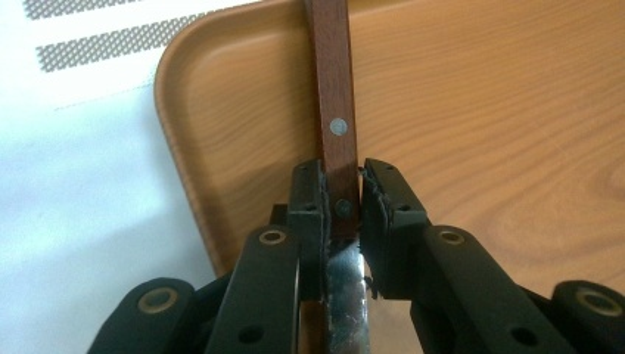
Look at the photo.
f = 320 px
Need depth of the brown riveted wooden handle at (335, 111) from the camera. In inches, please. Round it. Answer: 3 in
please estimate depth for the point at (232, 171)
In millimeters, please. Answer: 118 mm
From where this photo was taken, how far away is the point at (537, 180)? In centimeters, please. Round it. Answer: 14 cm
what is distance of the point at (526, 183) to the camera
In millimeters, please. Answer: 141 mm
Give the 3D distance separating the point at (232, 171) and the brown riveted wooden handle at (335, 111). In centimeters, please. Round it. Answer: 5 cm
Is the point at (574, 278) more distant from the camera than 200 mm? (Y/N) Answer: N
